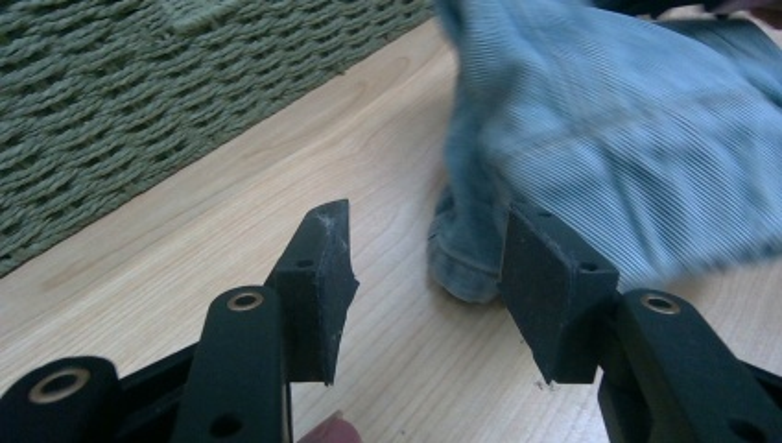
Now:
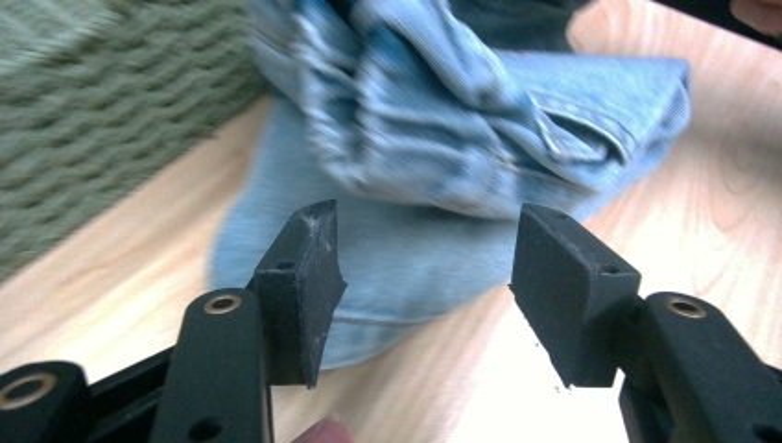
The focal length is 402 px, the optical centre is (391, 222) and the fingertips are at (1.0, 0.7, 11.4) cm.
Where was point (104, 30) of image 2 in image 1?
out of view
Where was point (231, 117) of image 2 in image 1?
[358, 61]
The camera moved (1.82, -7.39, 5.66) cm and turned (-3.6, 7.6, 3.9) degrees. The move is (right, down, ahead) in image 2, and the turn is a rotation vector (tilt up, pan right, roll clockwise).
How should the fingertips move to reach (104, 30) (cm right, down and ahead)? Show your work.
Same point in image 1: out of view, so can't triangulate
Depth by eye ≈ 14.9 cm
Right of the camera ≈ -10.8 cm
Down from the camera ≈ -7.2 cm
From the fingertips = (right, down, depth) − fingertips = (-10.8, -7.2, 14.9) − (1.0, 0.7, 11.4) = (-11.8, -7.9, 3.5) cm
Would closing now pinch that exact spot? no
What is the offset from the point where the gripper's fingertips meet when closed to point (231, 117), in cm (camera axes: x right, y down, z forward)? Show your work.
Same point in image 1: (358, 61)
Lens distortion: small
Without the rotation = (358, 61) rotated by (3.6, -7.6, -3.9) degrees = (289, 32)
Disparity in y = 32 − 117 = -85 px
Pixels from centre = 32 − 222 = -190 px
Depth = (focal length × move down − pixels from centre × move ahead) / disparity = (402 × (-7.39) − (-190) × 5.66) / (-85) = (-2970.78 − (-1075.4)) / (-85) = -1895.38 / (-85) = 22.3 cm
Right of the camera = (x − centre x) × depth / focal length = (231 − 391) × 22.3 / 402 = -8.9 cm
Down from the camera = (y − centre y) × depth / focal length = (117 − 222) × 22.3 / 402 = -5.8 cm
From the fingertips = (right, down, depth) − fingertips = (-8.9, -5.8, 22.3) − (1.0, 0.7, 11.4) = (-9.9, -6.5, 10.9) cm
Would closing now pinch that exact spot? no
